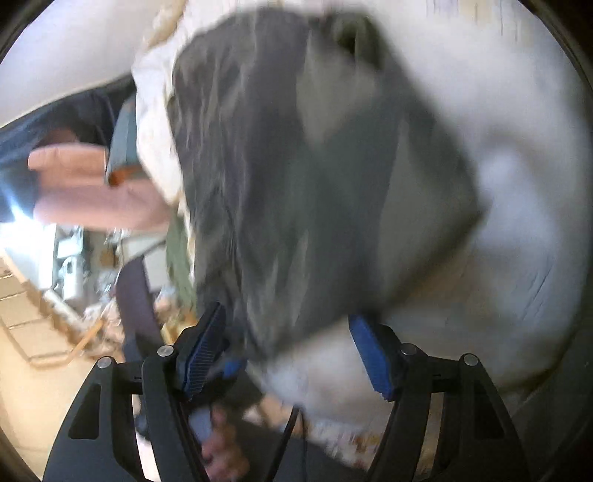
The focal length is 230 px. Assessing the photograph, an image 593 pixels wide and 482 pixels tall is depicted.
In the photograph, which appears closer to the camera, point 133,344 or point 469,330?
point 469,330

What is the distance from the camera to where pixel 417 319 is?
0.354 feet

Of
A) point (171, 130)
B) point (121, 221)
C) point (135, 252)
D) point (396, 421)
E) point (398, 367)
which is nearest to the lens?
point (396, 421)

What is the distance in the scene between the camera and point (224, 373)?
0.739ft

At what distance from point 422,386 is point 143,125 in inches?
29.85

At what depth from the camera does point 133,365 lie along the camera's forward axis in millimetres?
69

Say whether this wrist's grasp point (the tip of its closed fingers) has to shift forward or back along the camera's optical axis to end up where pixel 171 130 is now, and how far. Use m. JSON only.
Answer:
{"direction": "forward", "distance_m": 0.211}

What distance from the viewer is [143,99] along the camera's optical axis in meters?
0.54

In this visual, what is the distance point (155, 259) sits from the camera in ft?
7.37

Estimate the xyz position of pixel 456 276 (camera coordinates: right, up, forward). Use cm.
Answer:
(8.2, -1.5, 8.9)

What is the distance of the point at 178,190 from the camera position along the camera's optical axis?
42.3cm

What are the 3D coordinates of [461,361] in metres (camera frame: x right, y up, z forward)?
(0.075, -0.050, 0.068)

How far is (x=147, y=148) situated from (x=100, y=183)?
38.4cm

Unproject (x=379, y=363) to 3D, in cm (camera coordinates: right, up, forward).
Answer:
(4.0, -5.2, 8.5)

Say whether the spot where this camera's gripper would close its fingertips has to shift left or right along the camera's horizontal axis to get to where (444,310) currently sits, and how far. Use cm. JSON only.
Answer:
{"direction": "right", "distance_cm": 8.0}

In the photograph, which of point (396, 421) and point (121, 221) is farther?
point (121, 221)

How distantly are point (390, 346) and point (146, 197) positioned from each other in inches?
37.17

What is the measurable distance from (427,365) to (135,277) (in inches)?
35.95

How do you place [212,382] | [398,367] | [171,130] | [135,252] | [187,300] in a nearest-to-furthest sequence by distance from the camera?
[398,367], [212,382], [171,130], [187,300], [135,252]

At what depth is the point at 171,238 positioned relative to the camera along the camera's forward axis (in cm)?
59.3

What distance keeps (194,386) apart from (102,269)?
3243 millimetres

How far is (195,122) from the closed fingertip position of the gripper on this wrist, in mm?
281

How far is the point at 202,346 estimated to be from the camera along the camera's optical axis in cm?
8.6

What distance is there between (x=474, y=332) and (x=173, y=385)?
0.458ft

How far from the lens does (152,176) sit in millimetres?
493

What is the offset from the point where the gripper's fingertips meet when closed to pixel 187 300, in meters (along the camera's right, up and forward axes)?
(-0.297, -0.122, 0.482)

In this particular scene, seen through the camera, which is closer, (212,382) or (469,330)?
(469,330)
